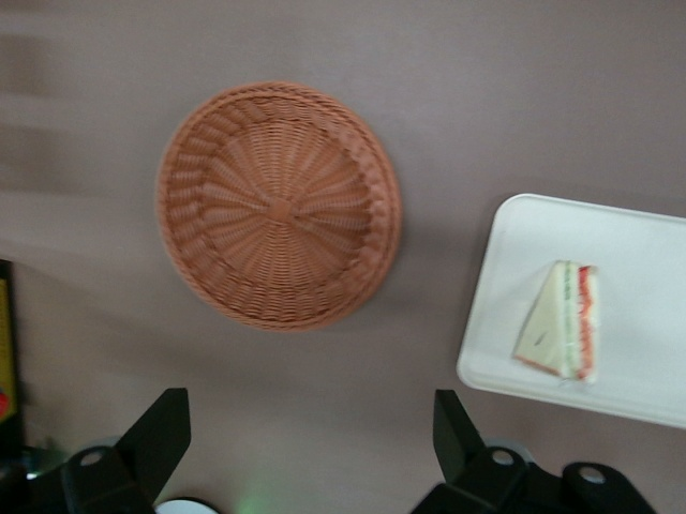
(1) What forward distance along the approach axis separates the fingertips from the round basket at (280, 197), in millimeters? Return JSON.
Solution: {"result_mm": 369}
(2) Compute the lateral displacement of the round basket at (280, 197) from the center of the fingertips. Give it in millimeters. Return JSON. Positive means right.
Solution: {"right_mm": -67}
